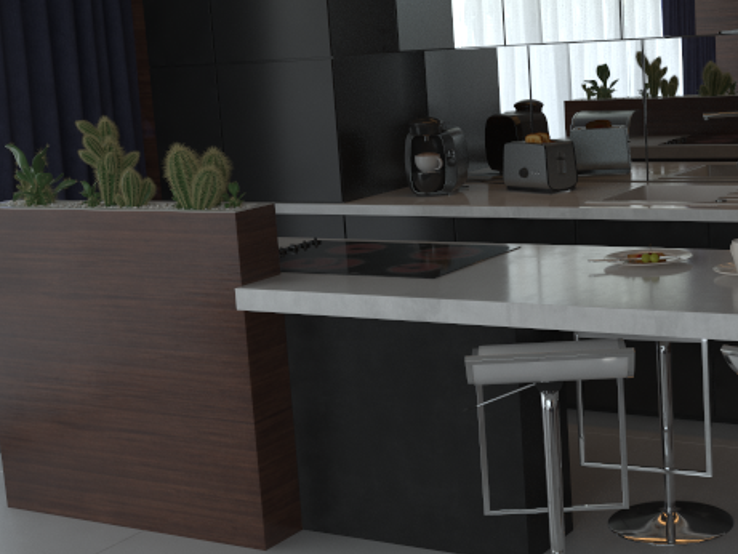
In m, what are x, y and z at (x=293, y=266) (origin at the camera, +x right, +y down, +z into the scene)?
(-0.22, -0.03, 4.12)

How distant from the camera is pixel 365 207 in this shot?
5.42 meters

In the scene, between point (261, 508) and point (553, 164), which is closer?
point (261, 508)

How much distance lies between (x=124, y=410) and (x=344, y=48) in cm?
190

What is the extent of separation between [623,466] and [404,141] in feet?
8.47

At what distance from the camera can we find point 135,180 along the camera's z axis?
13.4 ft

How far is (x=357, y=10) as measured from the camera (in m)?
5.55

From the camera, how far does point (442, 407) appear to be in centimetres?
380

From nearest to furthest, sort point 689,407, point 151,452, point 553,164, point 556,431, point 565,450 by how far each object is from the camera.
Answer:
point 556,431
point 565,450
point 151,452
point 689,407
point 553,164

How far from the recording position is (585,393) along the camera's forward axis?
508 centimetres

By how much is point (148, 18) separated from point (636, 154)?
2080 millimetres

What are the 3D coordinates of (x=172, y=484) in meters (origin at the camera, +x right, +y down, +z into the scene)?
(-0.57, 0.60, 4.17)

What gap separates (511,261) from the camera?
3947 millimetres

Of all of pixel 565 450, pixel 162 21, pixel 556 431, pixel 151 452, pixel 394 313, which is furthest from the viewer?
pixel 162 21

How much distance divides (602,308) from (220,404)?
49.2 inches

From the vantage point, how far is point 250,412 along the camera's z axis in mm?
3949

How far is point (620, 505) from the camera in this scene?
3579 mm

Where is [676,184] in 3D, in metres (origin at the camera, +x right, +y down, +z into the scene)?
(1.17, -0.35, 5.31)

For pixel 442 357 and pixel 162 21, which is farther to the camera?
pixel 162 21

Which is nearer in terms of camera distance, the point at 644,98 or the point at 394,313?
the point at 394,313

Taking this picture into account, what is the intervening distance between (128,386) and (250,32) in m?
1.93

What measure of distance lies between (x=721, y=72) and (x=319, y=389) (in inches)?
86.9

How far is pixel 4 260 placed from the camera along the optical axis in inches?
173
